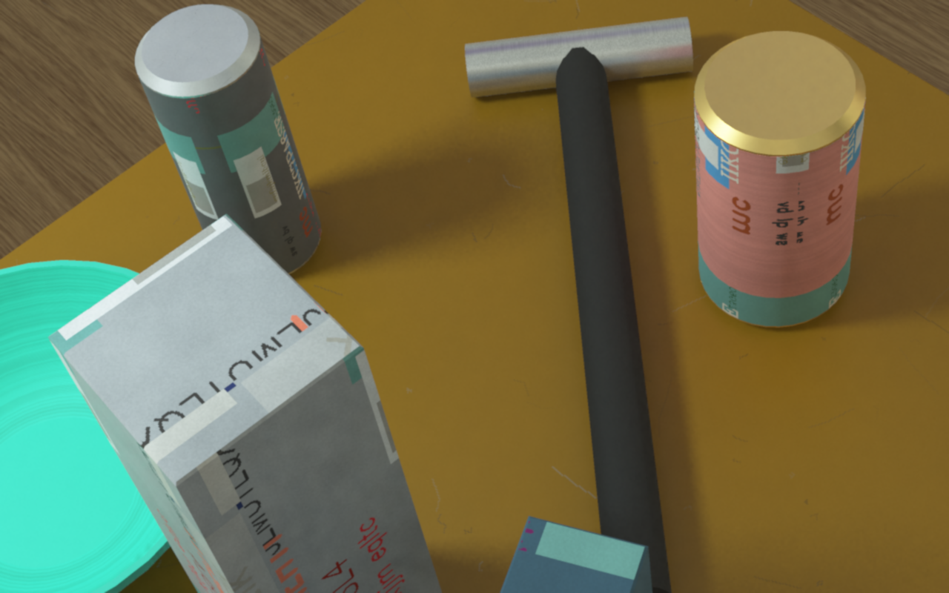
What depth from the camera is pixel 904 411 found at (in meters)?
0.68

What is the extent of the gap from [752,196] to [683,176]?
5.15 inches

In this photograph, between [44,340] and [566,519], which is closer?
[566,519]

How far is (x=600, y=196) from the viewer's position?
740 mm

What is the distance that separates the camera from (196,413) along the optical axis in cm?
46.2

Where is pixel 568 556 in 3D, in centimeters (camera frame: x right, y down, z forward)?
(2.7, 7.5, 47.1)

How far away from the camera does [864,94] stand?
63.3 centimetres

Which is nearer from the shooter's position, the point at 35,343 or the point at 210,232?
the point at 210,232

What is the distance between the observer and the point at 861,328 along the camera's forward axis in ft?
2.33

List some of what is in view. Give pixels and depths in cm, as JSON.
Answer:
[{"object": "hammer", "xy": [600, 244], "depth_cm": 72.4}]

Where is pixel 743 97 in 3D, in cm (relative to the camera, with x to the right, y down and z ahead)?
(10.4, -7.7, 63.5)

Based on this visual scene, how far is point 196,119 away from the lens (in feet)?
2.21

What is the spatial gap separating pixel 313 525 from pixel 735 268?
0.25 metres

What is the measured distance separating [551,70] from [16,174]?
149.2 cm

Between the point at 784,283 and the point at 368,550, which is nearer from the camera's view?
the point at 368,550

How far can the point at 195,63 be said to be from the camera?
66.8 cm

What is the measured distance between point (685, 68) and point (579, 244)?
5.00 inches

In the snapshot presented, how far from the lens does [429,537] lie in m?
0.68
